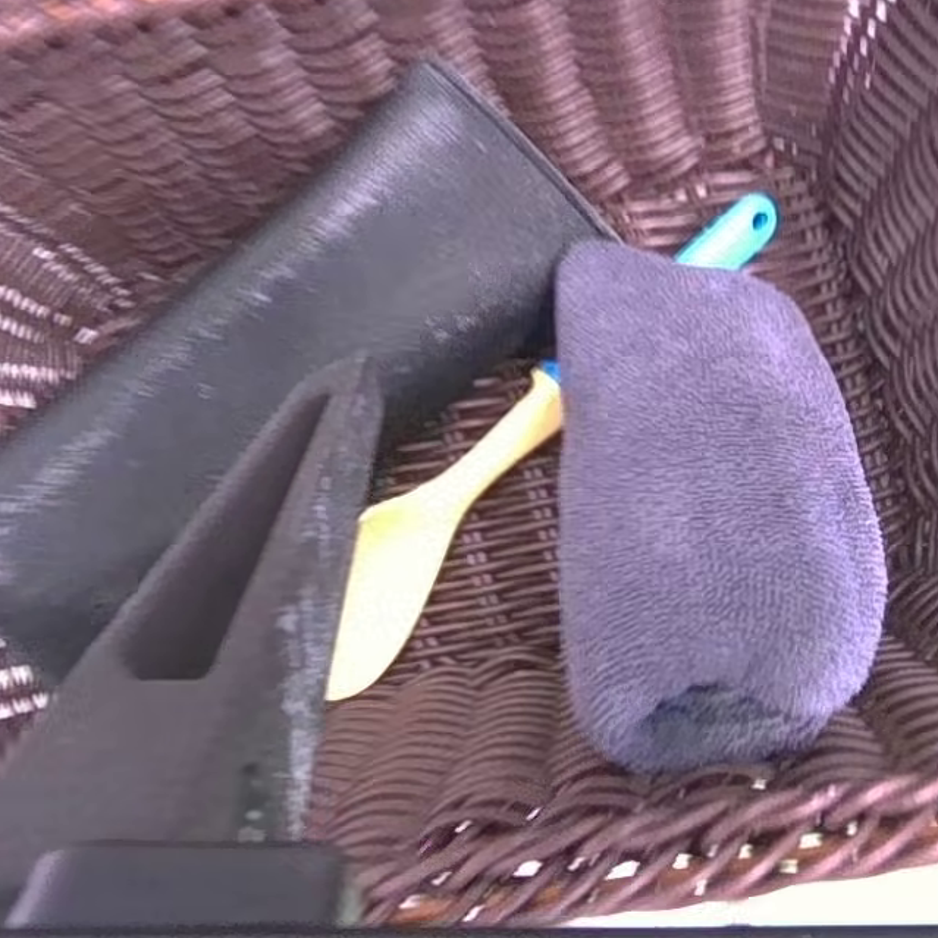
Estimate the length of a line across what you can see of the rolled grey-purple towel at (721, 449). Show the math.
True size ≈ 10.7 cm
Opposite edges: (720, 269), (723, 763)
Size in pixels = sqrt((723 - 720)^2 + (763 - 269)^2) = 494 px
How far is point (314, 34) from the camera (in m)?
0.210
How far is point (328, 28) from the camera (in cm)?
20.9
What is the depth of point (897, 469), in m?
0.253
